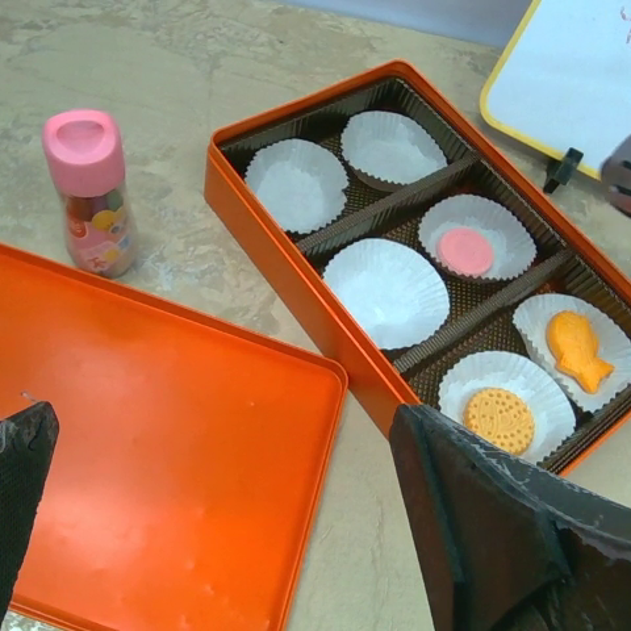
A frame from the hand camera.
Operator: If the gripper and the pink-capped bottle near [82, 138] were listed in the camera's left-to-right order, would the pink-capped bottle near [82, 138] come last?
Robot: no
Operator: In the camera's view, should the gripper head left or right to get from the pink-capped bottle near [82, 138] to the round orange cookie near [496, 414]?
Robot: right
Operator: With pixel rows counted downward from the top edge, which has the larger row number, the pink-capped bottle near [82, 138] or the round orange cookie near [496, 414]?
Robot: the round orange cookie
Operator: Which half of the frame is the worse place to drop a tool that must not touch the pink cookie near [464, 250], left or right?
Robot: right
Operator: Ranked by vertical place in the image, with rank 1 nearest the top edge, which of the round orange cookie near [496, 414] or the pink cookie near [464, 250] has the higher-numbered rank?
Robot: the round orange cookie
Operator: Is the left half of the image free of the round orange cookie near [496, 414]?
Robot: yes
